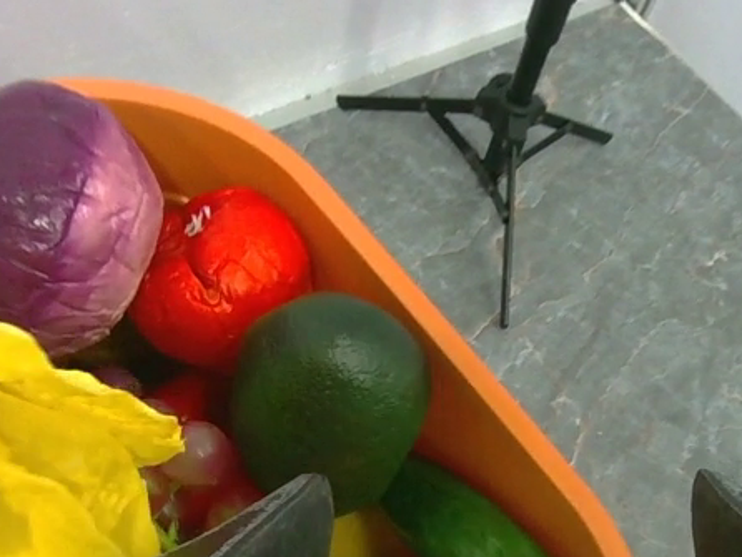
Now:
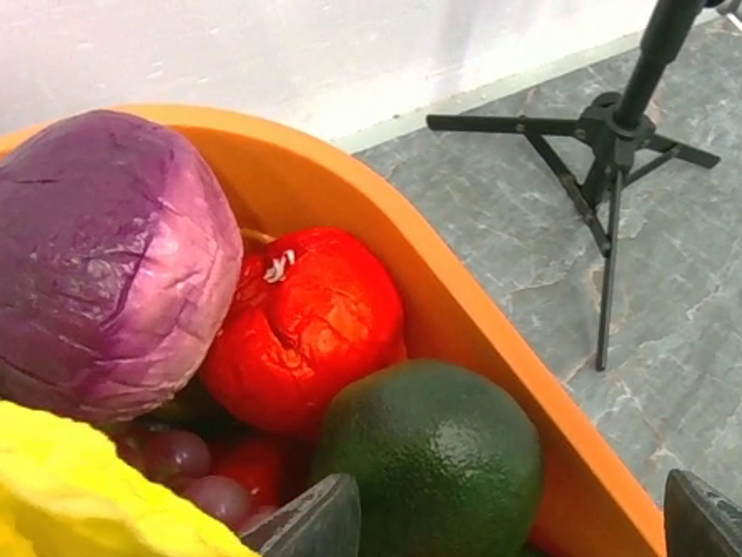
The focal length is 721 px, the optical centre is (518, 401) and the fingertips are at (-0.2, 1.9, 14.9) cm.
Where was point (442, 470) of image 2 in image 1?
[339, 374]
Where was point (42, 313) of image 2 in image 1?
out of view
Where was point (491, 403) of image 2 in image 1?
[379, 322]
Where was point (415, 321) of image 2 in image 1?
[320, 267]
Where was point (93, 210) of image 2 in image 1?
[34, 156]
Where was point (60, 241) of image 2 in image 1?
[7, 182]
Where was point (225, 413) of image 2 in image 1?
[153, 349]
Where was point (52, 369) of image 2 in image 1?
[6, 293]
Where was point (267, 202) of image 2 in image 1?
[183, 168]
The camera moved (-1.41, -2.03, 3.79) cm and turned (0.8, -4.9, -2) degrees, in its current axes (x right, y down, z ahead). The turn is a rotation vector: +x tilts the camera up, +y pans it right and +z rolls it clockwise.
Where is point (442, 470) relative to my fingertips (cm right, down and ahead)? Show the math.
Match in image 1: (339, 374)
Lens distortion: small
With the camera's turn undone = (339, 374) rotated by (-0.8, 4.9, 2) degrees = (404, 379)
Disparity in y = 379 - 470 = -91 px
Pixels from centre = 379 - 401 = -22 px
Depth = (focal length × move down - pixels from centre × move ahead) / disparity = (721 × (-2.03) - (-22) × 3.79) / (-91) = (-1463.63 - (-83.38)) / (-91) = -1380.25 / (-91) = 15.2 cm
Right of the camera = (x - centre x) × depth / focal length = (442 - 518) × 15.2 / 721 = -1.6 cm
Down from the camera = (y - centre y) × depth / focal length = (470 - 401) × 15.2 / 721 = 1.5 cm
From the fingertips = (right, down, depth) - fingertips = (-1.6, 1.5, 15.2) - (-0.2, 1.9, 14.9) = (-1.4, -0.4, 0.3) cm
Between the fingers? yes
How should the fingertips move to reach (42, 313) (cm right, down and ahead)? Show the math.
Match in image 1: out of view, so can't triangulate
Depth by eye ≈ 14.1 cm
Right of the camera = (x - centre x) × depth / focal length = (42 - 518) × 14.1 / 721 = -9.3 cm
Down from the camera = (y - centre y) × depth / focal length = (313 - 401) × 14.1 / 721 = -1.7 cm
From the fingertips = (right, down, depth) - fingertips = (-9.3, -1.7, 14.1) - (-0.2, 1.9, 14.9) = (-9.1, -3.6, -0.8) cm
Between the fingers? no
